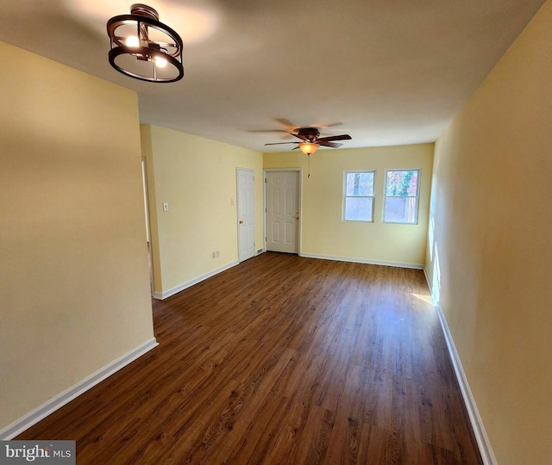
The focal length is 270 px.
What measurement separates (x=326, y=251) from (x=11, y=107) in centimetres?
539

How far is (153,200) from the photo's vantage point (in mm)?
3691

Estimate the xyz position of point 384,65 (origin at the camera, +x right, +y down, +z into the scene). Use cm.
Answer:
(75, -116, 187)

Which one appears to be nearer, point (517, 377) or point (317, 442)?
point (517, 377)

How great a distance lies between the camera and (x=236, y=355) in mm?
2625

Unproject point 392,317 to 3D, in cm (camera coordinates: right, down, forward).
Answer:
(147, 107, 338)

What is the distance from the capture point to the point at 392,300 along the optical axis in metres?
3.86

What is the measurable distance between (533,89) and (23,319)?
3.28 meters

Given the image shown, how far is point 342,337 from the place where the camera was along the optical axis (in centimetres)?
293

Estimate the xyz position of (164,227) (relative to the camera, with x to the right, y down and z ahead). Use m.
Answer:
(-1.60, -0.07, 3.85)

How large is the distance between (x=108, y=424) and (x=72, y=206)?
1.58 metres

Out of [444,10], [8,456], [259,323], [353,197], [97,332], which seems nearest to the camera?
[444,10]

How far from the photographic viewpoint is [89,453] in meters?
1.65

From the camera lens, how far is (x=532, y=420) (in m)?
1.17

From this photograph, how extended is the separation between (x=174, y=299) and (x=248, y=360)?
5.99ft

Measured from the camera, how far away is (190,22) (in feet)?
4.59

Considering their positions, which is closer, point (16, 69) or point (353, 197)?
point (16, 69)

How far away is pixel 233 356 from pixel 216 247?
8.66 ft

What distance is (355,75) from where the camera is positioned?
2.01 m

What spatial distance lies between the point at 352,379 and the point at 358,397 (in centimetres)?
21

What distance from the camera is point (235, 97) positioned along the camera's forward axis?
249 centimetres

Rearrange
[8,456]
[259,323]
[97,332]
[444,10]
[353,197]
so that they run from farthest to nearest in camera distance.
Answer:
[353,197], [259,323], [97,332], [8,456], [444,10]

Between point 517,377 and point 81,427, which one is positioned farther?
point 81,427
